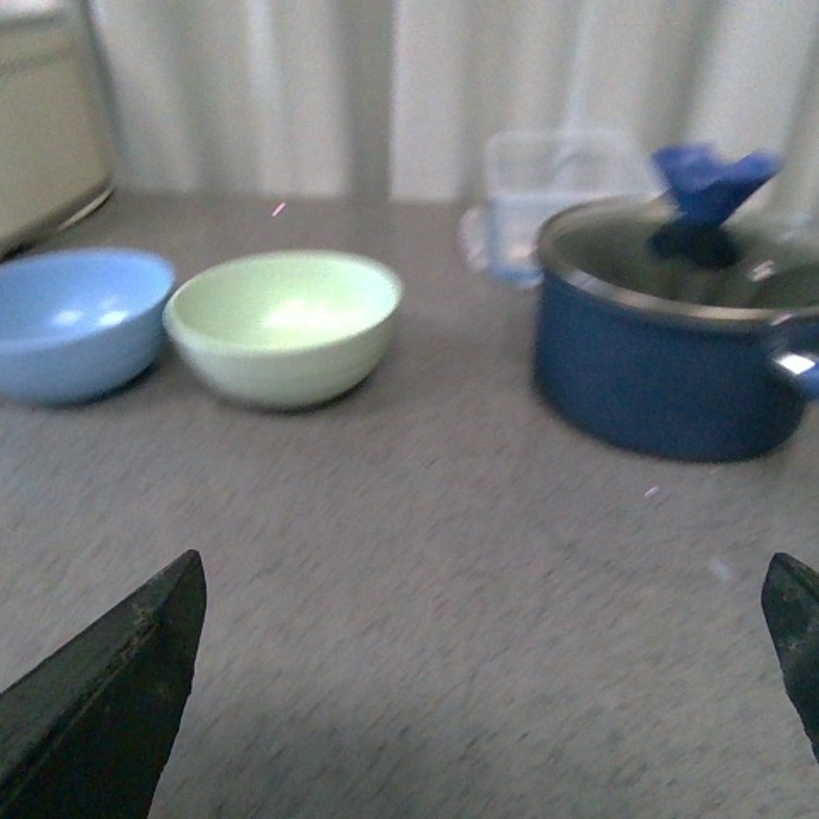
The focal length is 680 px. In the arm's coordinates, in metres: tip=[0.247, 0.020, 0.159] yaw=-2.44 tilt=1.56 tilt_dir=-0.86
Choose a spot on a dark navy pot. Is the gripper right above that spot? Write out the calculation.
Dark navy pot: pixel (710, 376)
Spot straight below the gripper: below the image
Offset right in the image ≈ 0.128 m
Offset up in the image ≈ 0.211 m
Image right, in the arm's axes = (cos(yaw), sin(yaw)) = (cos(-2.44), sin(-2.44)) = (-0.764, -0.645)
Image up, in the arm's axes = (-sin(yaw), cos(yaw)) = (0.645, -0.764)
Move = offset right · image right + offset up · image up = 0.128 · (-0.764, -0.645) + 0.211 · (0.645, -0.764) = (0.038, -0.244) m
New position = tip + move = (0.247, 0.020) + (0.038, -0.244) = (0.285, -0.224) m
Distance to move = √(0.038² + (-0.244)²) = 0.247 m
Lined up (within 0.02 m)? 0.247 ≥ 0.02, so no
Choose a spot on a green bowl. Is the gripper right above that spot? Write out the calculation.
Green bowl: pixel (278, 331)
Spot straight below the gripper: below the image
Offset right in the image ≈ -0.104 m
Offset up in the image ≈ 0.345 m
Image right, in the arm's axes = (cos(yaw), sin(yaw)) = (cos(-2.44), sin(-2.44)) = (-0.764, -0.645)
Image up, in the arm's axes = (-sin(yaw), cos(yaw)) = (0.645, -0.764)
Move = offset right · image right + offset up · image up = -0.104 · (-0.764, -0.645) + 0.345 · (0.645, -0.764) = (0.302, -0.196) m
New position = tip + move = (0.247, 0.020) + (0.302, -0.196) = (0.549, -0.176) m
Distance to move = √(0.302² + (-0.196)²) = 0.360 m
Lined up (within 0.02 m)? 0.360 ≥ 0.02, so no
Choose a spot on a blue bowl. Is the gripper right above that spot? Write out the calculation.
Blue bowl: pixel (84, 336)
Spot straight below the gripper: below the image
Offset right in the image ≈ -0.189 m
Offset up in the image ≈ 0.258 m
Image right, in the arm's axes = (cos(yaw), sin(yaw)) = (cos(-2.44), sin(-2.44)) = (-0.764, -0.645)
Image up, in the arm's axes = (-sin(yaw), cos(yaw)) = (0.645, -0.764)
Move = offset right · image right + offset up · image up = -0.189 · (-0.764, -0.645) + 0.258 · (0.645, -0.764) = (0.311, -0.075) m
New position = tip + move = (0.247, 0.020) + (0.311, -0.075) = (0.558, -0.055) m
Distance to move = √(0.311² + (-0.075)²) = 0.320 m
Lined up (within 0.02 m)? 0.320 ≥ 0.02, so no
